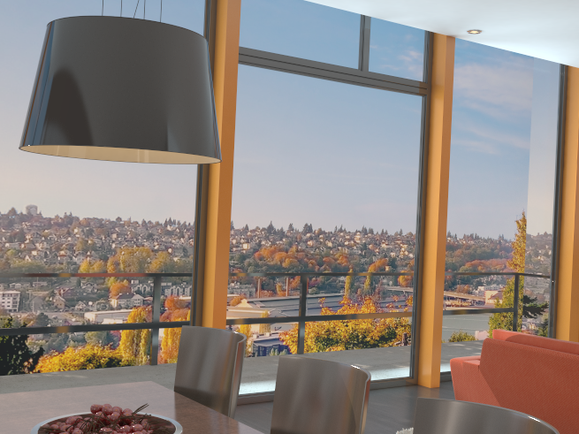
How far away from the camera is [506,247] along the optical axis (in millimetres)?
7735

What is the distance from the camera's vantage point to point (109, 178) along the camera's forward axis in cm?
546

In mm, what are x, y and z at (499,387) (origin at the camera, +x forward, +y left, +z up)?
(4486, -1211, -986)

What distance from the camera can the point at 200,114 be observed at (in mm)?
2154

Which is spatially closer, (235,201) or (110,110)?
(110,110)

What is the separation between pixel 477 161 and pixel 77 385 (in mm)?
4222

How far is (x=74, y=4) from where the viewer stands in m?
5.30

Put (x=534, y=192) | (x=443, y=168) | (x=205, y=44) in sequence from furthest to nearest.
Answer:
(x=534, y=192) > (x=443, y=168) > (x=205, y=44)

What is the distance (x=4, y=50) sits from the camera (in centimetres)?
506

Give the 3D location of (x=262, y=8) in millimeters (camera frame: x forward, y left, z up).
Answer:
(6109, 204, 1622)

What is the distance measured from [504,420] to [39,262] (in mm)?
3867

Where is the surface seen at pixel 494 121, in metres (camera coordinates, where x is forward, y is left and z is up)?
(7.60, -2.01, 0.93)

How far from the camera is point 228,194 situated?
576 cm

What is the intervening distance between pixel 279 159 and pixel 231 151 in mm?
584

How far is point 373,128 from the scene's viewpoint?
6.75m

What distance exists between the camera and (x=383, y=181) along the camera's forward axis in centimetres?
683

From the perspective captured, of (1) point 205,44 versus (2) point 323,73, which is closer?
(1) point 205,44

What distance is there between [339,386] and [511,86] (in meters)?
5.80

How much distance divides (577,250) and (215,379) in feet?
19.1

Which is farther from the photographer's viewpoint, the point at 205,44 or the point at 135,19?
the point at 205,44

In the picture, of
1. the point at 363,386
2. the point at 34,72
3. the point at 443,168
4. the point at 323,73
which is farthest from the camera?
the point at 443,168

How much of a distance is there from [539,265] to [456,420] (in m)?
6.28

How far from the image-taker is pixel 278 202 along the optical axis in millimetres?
6232
